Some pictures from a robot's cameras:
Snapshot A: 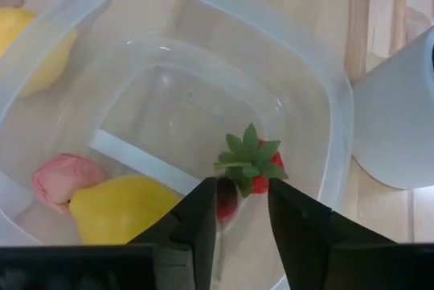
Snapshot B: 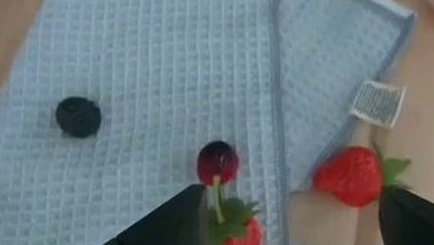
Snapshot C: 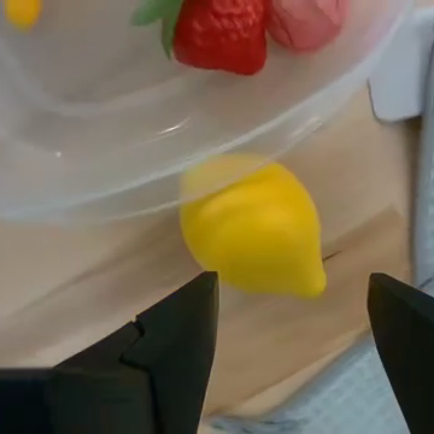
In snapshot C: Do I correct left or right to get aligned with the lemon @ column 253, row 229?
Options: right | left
left
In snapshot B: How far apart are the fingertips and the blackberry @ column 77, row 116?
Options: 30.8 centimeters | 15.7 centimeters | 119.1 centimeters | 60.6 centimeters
15.7 centimeters
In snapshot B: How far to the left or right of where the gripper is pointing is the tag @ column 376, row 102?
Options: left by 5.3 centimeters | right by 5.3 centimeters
right by 5.3 centimeters
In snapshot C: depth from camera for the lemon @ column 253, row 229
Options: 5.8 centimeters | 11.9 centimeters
11.9 centimeters
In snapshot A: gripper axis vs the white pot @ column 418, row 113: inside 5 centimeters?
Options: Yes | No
No
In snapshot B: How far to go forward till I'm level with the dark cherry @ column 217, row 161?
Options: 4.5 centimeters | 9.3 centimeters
9.3 centimeters
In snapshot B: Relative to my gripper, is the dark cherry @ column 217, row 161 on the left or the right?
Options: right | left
left
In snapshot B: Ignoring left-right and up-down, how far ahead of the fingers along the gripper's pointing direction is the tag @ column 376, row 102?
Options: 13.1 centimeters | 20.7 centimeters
13.1 centimeters
